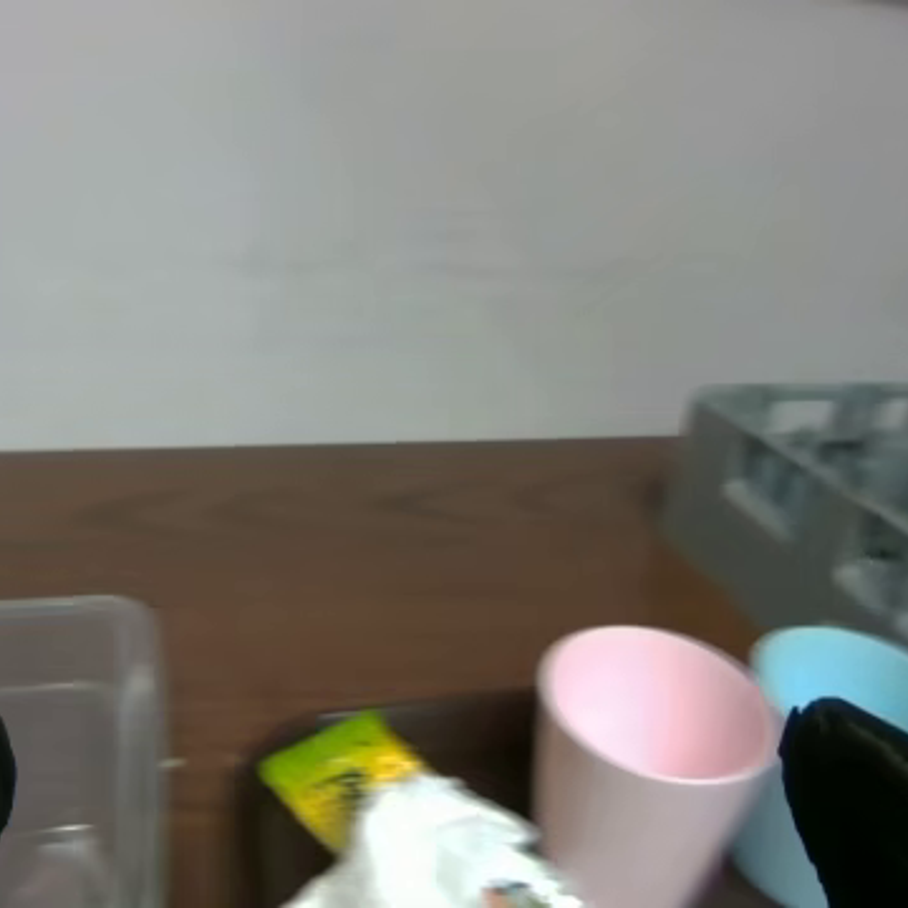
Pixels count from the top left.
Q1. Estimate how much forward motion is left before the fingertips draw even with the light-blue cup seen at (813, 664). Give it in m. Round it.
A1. 0.17

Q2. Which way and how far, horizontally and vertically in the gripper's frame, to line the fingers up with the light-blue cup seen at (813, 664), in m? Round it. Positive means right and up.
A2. +0.16, -0.14

